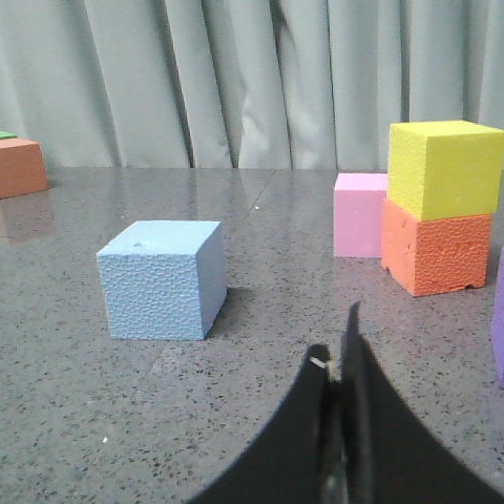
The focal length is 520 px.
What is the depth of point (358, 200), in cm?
43.3
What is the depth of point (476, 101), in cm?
73.9
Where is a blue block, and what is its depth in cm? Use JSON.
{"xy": [163, 275], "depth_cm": 31.3}
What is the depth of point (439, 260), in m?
0.376
